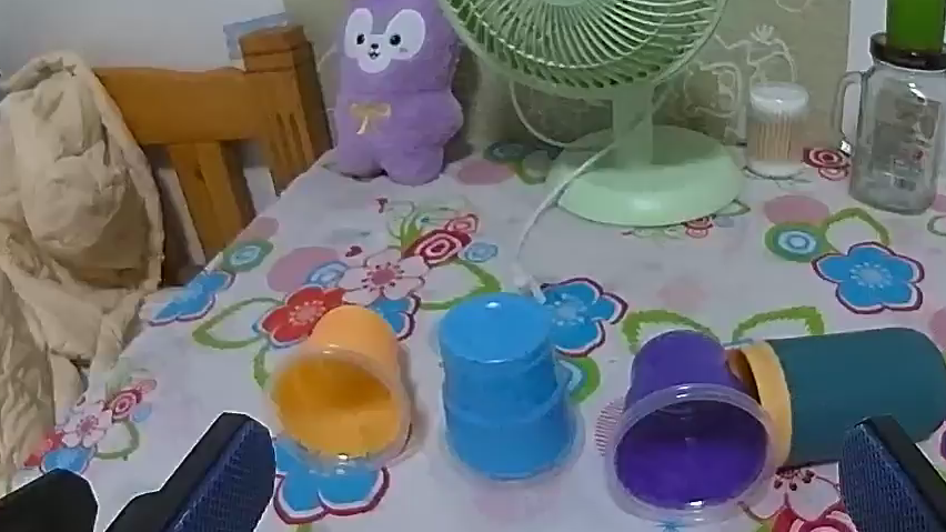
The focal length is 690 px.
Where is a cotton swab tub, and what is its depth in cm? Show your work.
Pixel: (778, 130)
Endpoints: (778, 82), (778, 178)
Size in pixels = 178 - 82 = 96 px
Actual size: about 8.7 cm
Depth = focal length * actual size / size in pixels = 690 * 8.7 / 96 = 62.5 cm
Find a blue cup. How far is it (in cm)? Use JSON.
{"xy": [503, 391], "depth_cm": 30.1}
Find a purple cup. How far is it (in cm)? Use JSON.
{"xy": [690, 428], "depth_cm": 33.6}
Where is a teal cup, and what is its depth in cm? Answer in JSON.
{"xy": [856, 389], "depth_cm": 29.7}
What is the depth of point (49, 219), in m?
0.61
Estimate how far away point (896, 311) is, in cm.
41.6
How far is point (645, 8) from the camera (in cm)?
42.9
